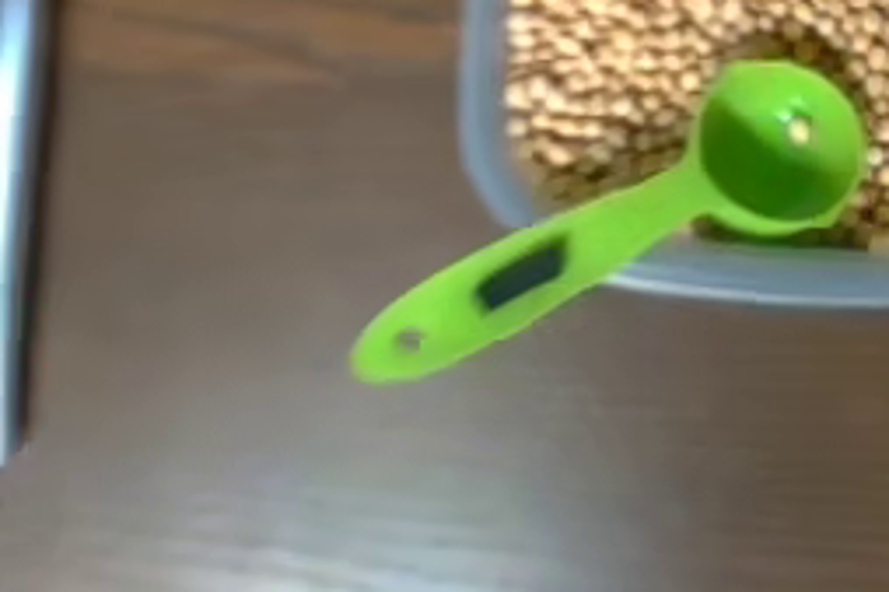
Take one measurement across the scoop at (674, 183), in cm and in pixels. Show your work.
Actual size ≈ 12.0 cm
Edge pixels: (427, 278), (856, 115)
Size in the image = √((856 - 427)² + (278 - 115)²) = 459 px
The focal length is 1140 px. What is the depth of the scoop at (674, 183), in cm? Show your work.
Depth = focal length × actual size / size in the image = 1140 × 12.0 / 459 = 29.8 cm
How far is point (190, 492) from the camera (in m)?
0.37
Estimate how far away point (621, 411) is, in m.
0.36
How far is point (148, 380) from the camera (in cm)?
37.5
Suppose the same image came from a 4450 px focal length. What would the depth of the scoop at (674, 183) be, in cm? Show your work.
Depth = focal length × actual size / size in the image = 4450 × 12.0 / 459 = 116.3 cm
